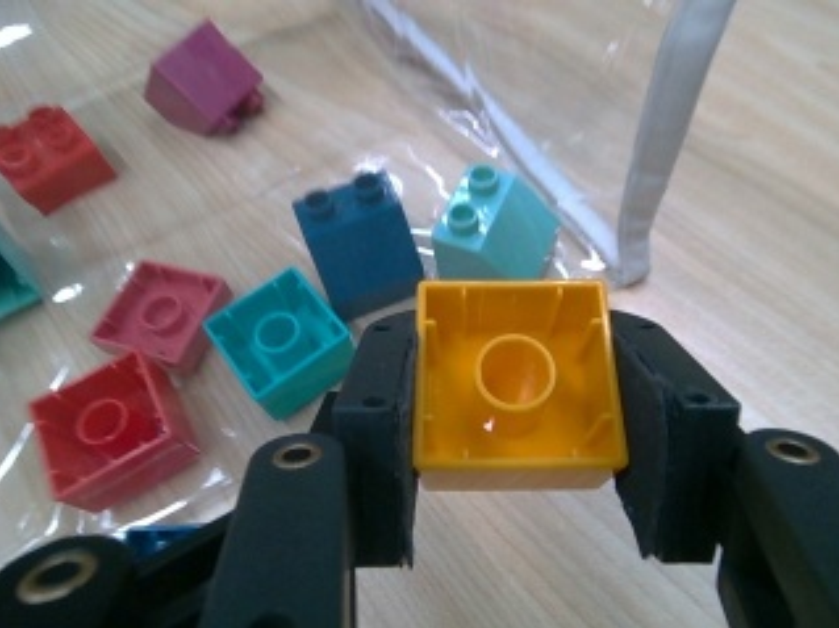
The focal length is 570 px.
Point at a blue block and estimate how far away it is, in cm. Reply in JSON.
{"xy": [353, 224], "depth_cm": 17.3}
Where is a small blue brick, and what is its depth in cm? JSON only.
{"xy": [495, 227], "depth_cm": 17.1}
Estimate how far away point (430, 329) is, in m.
0.096
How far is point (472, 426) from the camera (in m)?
0.095
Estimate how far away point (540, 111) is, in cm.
23.7
